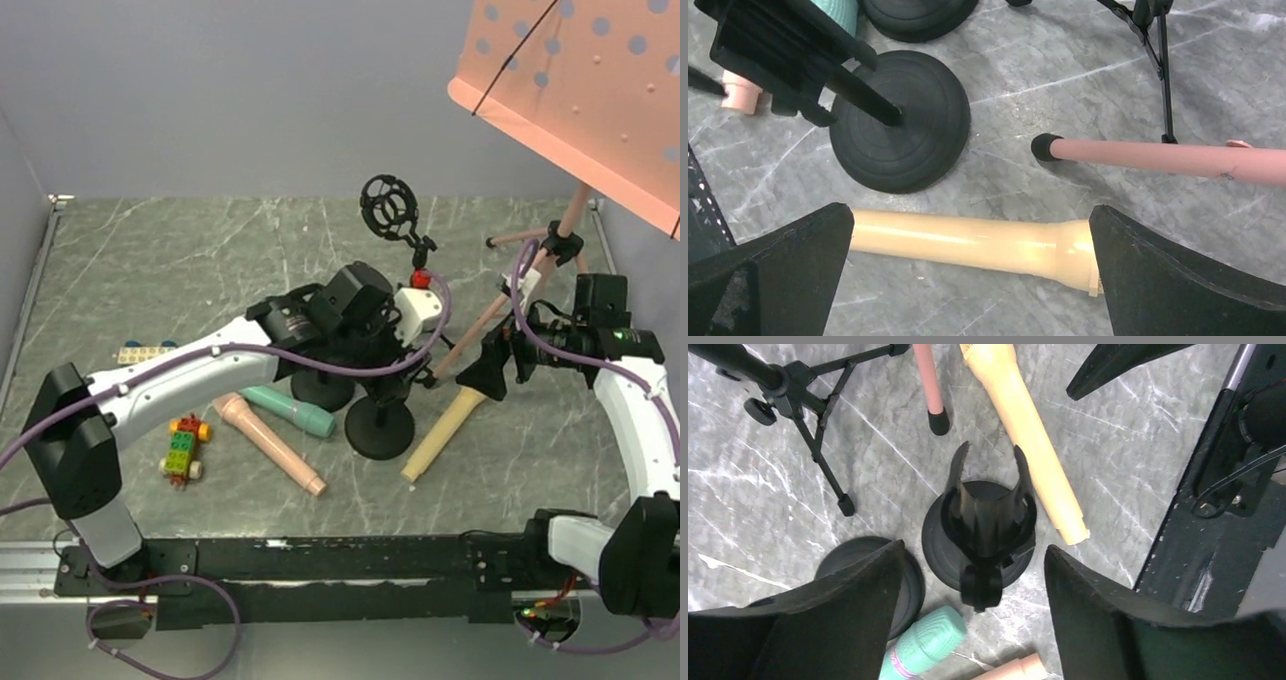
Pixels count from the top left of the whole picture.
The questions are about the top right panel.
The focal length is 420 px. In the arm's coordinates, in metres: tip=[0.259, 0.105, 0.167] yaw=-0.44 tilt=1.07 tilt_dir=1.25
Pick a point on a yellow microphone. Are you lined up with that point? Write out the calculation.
Yellow microphone: pixel (972, 242)
Spot straight below the gripper: (1019, 228)
Offset right in the picture ≈ -0.032 m
Offset up in the picture ≈ -0.008 m
Picture right, in the arm's axes = (cos(yaw), sin(yaw)) = (cos(-0.44), sin(-0.44)) = (0.905, -0.426)
Picture up, in the arm's axes = (-sin(yaw), cos(yaw)) = (0.426, 0.905)
Move = offset right × picture right + offset up × picture up = -0.032 × (0.905, -0.426) + (-0.008) × (0.426, 0.905) = (-0.032, 0.006) m
Target = tip + move = (0.259, 0.105) + (-0.032, 0.006) = (0.227, 0.111) m
Length of the move = √((-0.032)² + 0.006²) = 0.033 m
Lined up (within 0.02 m)? 0.033 ≥ 0.02, so no
